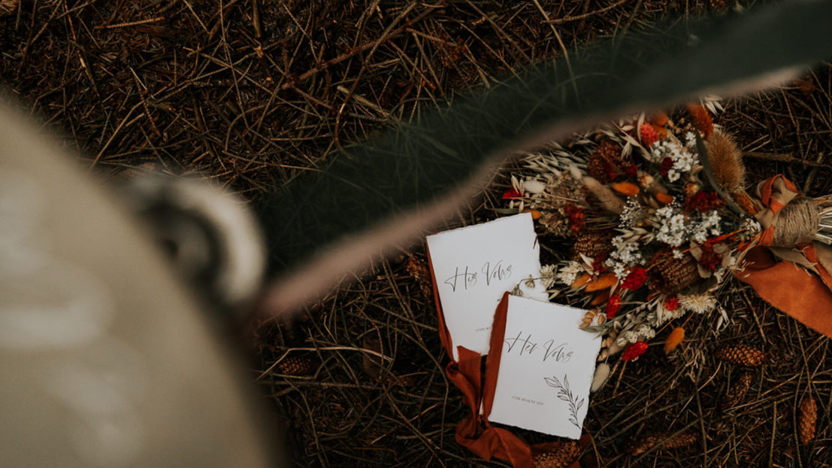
1. Depth to the dried flower bouquet at pixel (x=668, y=220), please.
Looks like 60.2 cm.
2. Depth to the white vow booklet at pixel (x=482, y=275), please.
Looks like 66.7 cm.
3. Depth to the point at (x=506, y=86), please.
Looks like 66.3 cm.
